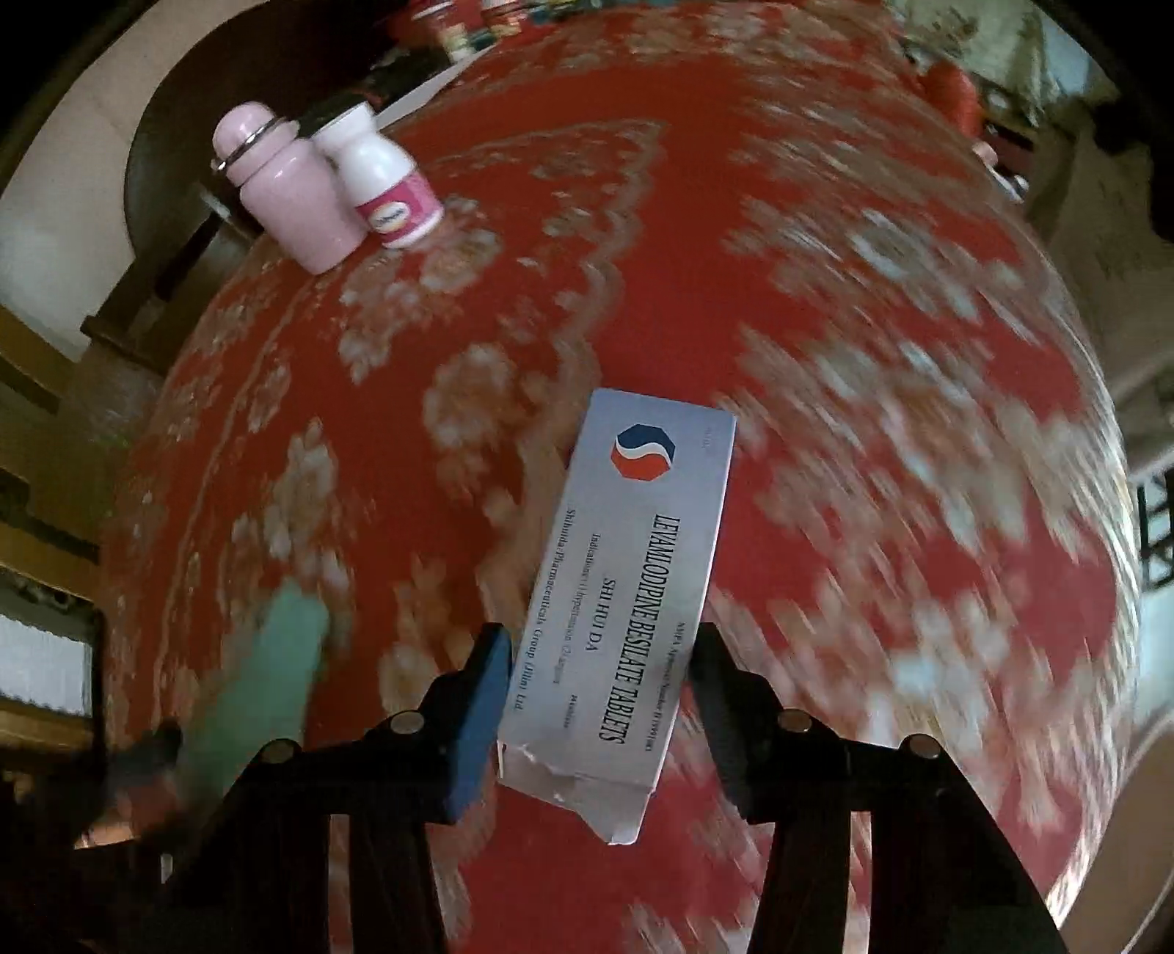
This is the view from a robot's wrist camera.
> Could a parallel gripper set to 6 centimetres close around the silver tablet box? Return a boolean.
True
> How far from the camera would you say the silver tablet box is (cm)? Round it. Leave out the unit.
11
